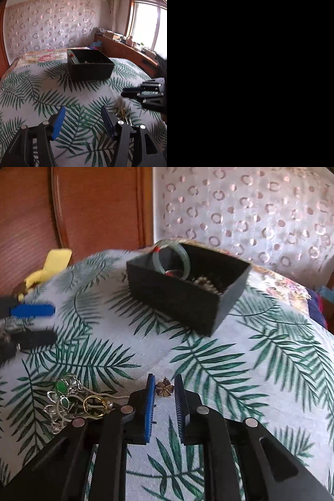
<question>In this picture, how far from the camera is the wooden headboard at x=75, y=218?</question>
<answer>approximately 61.3 cm</answer>
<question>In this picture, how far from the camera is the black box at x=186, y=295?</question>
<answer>approximately 15.1 cm</answer>
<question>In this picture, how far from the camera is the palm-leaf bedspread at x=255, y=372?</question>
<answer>approximately 14.0 cm</answer>
